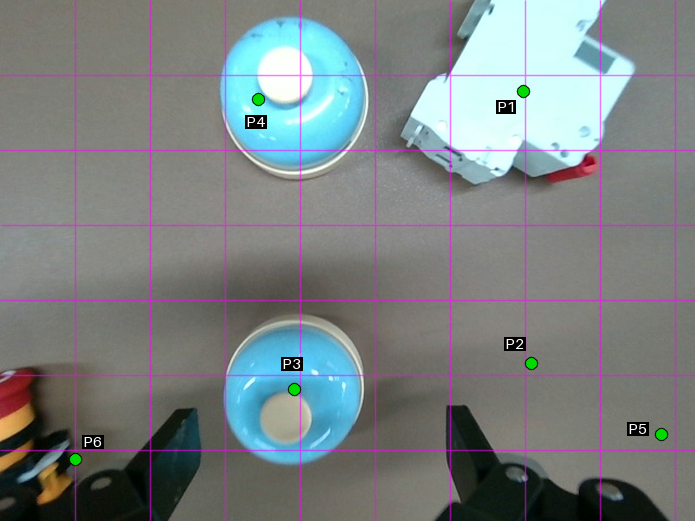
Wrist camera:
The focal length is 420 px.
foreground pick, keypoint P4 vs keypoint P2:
keypoint P4
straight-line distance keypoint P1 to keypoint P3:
0.144 m
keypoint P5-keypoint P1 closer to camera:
keypoint P1
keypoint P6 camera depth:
0.202 m
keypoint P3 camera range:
0.166 m
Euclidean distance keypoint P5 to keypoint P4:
0.240 m
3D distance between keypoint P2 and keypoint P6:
0.225 m
